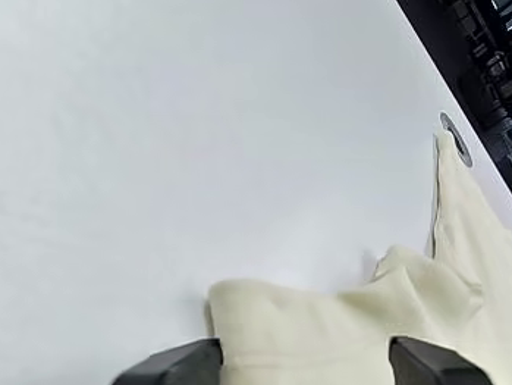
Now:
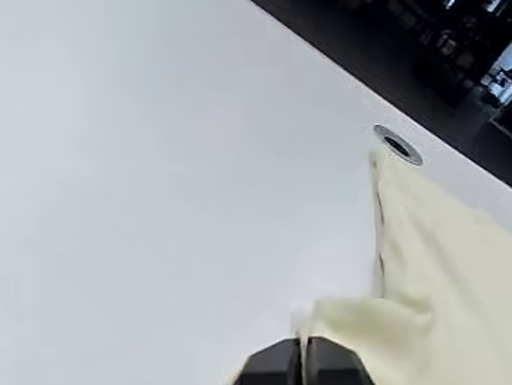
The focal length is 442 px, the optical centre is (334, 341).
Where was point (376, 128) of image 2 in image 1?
[442, 115]
